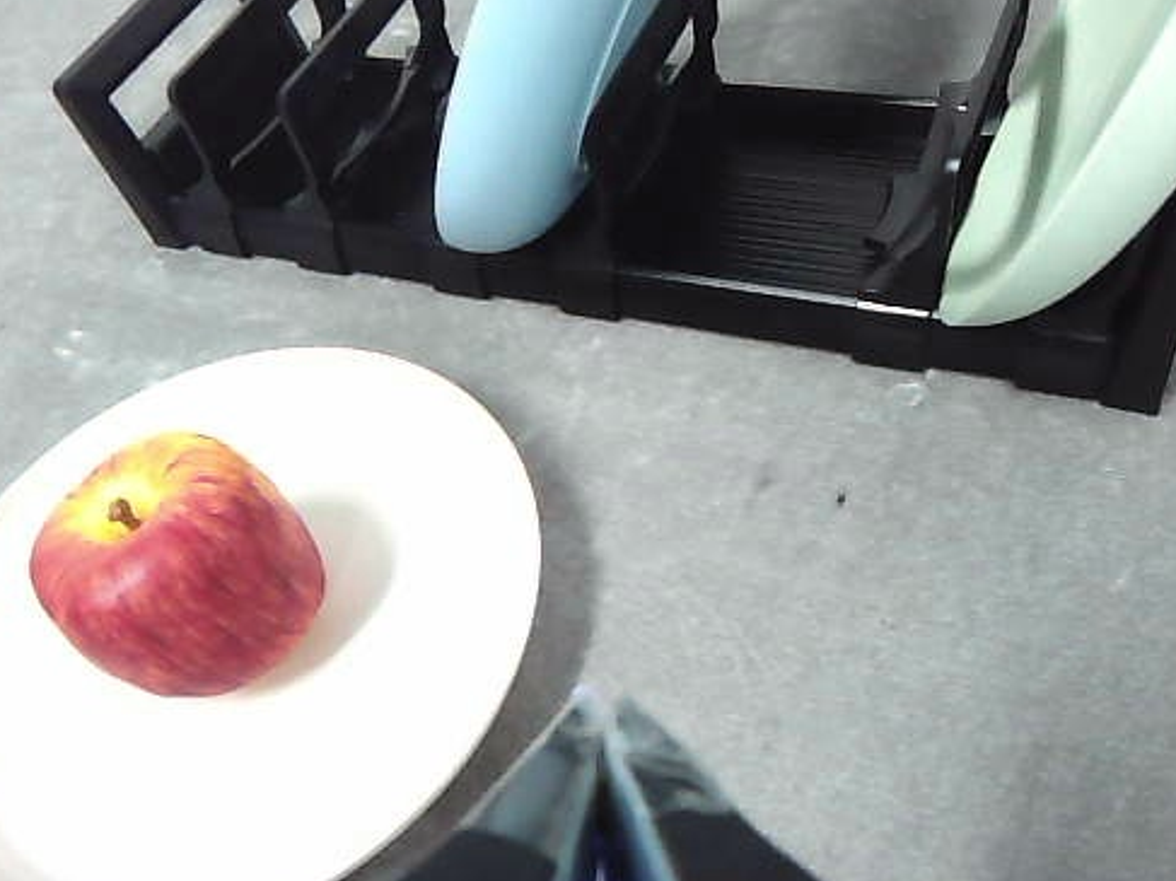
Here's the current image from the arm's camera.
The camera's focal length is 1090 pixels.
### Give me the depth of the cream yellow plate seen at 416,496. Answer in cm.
35.2

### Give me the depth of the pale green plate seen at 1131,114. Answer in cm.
21.6

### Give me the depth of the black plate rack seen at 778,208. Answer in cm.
40.2

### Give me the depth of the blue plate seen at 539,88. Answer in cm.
28.3

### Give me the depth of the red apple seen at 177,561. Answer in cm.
28.1

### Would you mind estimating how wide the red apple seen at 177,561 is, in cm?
7.4

